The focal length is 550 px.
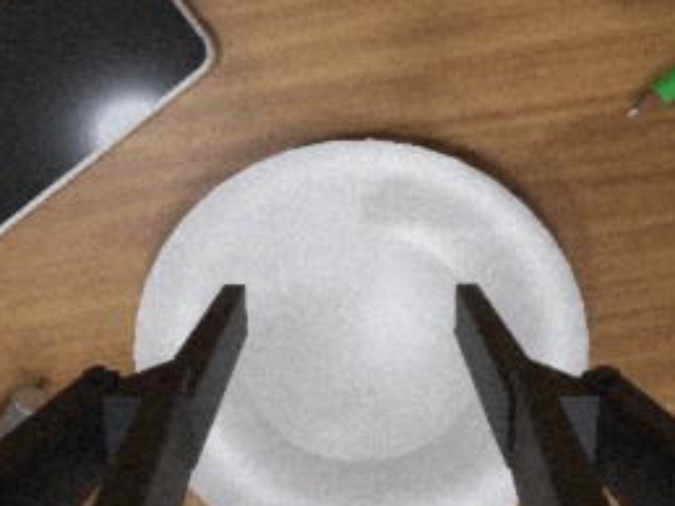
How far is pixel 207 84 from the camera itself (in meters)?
0.24

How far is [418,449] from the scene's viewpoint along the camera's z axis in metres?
0.29

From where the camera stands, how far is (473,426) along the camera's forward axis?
0.28 meters

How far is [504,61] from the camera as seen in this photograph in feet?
0.75

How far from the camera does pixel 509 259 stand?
24.5cm

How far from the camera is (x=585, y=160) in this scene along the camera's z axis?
24.1 cm

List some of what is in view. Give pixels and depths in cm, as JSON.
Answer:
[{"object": "plate", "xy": [358, 342], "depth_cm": 27.0}, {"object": "phone", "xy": [29, 89], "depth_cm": 23.1}]

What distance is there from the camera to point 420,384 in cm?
27.6
